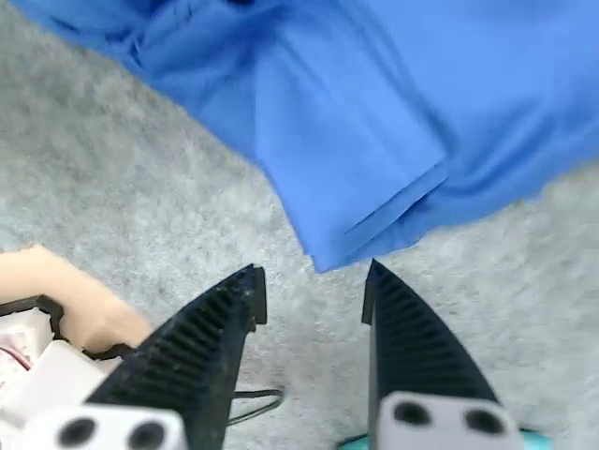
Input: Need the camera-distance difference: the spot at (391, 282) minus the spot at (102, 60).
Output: approximately -47 millimetres
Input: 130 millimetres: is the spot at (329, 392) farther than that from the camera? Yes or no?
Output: yes
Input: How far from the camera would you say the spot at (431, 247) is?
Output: approximately 203 millimetres
